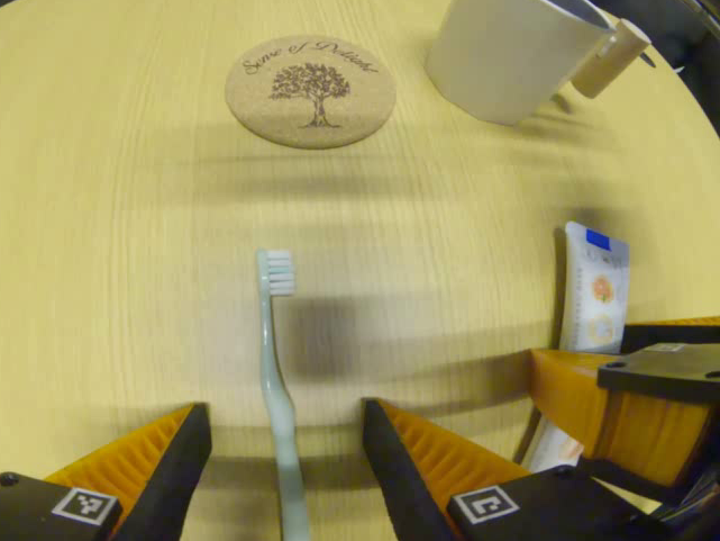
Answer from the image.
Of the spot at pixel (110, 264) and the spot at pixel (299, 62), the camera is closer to the spot at pixel (110, 264).
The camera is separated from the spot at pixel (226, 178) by 16.5 cm.
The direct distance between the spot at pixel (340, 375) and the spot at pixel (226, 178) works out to 12.2 cm.
